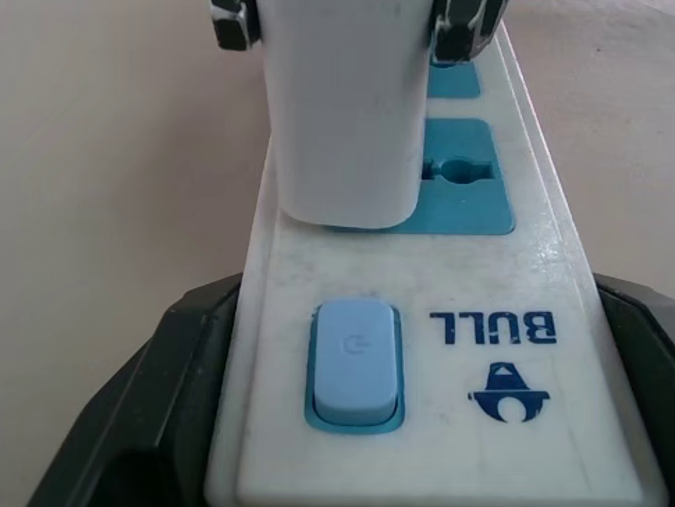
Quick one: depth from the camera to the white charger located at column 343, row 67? 7.1 centimeters
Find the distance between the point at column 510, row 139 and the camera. 11.6 centimeters
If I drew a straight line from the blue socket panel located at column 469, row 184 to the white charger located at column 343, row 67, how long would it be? 4.4 centimeters
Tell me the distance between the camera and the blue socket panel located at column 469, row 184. 10.5 centimeters
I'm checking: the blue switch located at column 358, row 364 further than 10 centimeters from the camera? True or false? False
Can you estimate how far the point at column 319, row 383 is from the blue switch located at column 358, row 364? 0.6 centimeters
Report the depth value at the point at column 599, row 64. 20.0 centimeters
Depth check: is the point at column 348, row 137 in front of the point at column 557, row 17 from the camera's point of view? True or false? True
